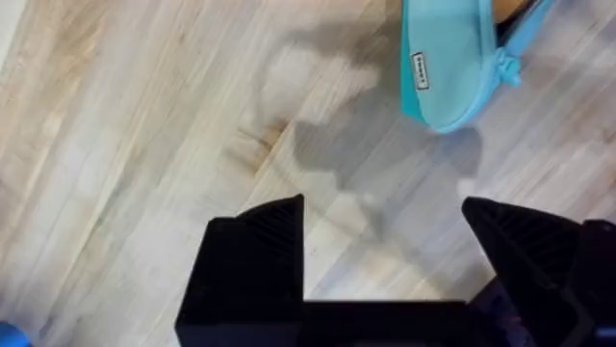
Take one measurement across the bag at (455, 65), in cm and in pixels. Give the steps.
Physical span ≈ 10.3 cm
Edge pixels: (401, 64), (519, 68)
Span in the image = √((519 - 401)² + (68 - 64)²) = 118 px
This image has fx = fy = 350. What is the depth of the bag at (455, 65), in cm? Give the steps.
Depth = focal length × physical span / span in the image = 350 × 10.3 / 118 = 30.6 cm
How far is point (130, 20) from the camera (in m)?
0.380
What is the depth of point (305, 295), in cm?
43.7
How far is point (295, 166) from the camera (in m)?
0.395
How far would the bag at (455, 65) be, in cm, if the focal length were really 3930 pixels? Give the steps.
Depth = focal length × physical span / span in the image = 3930 × 10.3 / 118 = 343.0 cm
